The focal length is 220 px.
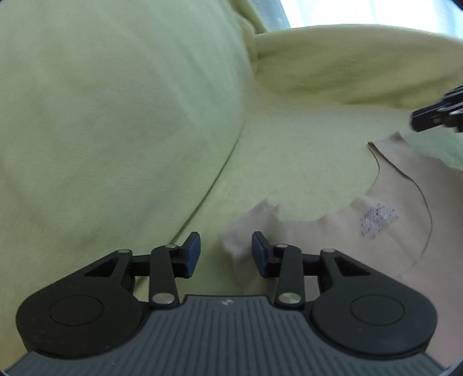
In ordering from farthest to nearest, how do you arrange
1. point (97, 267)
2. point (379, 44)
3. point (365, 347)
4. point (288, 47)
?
point (288, 47) → point (379, 44) → point (97, 267) → point (365, 347)

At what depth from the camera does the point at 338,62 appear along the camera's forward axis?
0.287 m

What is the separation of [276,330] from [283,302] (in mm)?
13

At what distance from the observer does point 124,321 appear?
0.148 ft

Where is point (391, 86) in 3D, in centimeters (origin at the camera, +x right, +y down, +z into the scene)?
(27.5, -17.6, 26.3)

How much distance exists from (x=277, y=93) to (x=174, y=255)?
362 millimetres

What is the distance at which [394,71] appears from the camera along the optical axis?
243mm

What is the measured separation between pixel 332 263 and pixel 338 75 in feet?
1.145

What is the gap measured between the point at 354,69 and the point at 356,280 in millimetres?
362

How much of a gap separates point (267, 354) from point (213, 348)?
0.012 meters

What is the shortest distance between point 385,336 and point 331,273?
37 millimetres

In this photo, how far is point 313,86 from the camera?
33.7 cm

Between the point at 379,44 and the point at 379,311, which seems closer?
the point at 379,311

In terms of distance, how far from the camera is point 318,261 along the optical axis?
9.2 centimetres

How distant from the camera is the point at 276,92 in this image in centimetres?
37.4

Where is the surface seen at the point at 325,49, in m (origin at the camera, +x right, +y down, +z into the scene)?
(0.160, -0.235, 0.284)

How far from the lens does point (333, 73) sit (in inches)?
12.01

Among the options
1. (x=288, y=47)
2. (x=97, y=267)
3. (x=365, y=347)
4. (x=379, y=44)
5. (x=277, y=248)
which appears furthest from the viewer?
(x=288, y=47)

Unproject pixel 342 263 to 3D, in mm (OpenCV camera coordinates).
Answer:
(51, 33, 84)

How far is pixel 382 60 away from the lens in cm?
24.4

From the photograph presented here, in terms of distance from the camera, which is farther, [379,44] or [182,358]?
[379,44]

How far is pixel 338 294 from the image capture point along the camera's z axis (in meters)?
0.057
